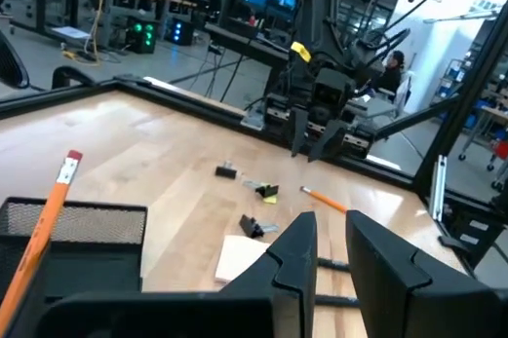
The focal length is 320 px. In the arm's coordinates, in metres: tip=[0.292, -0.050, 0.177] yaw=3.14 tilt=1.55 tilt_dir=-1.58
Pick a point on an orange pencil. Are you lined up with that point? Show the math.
Orange pencil: pixel (43, 232)
Going straight down, the gripper lands: below the picture
Offset right in the picture ≈ -0.120 m
Offset up in the picture ≈ 0.040 m
Picture right, in the arm's axes = (cos(yaw), sin(yaw)) = (cos(3.14), sin(3.14)) = (-1.000, 0.002)
Picture up, in the arm's axes = (-sin(yaw), cos(yaw)) = (-0.002, -1.000)
Move = offset right × picture right + offset up × picture up = -0.120 × (-1.000, 0.002) + 0.040 × (-0.002, -1.000) = (0.120, -0.040) m
Target = tip + move = (0.292, -0.050) + (0.120, -0.040) = (0.412, -0.090) m
Distance to move = √(0.120² + (-0.040)²) = 0.126 m
Lined up (within 0.02 m)? 0.126 ≥ 0.02, so no
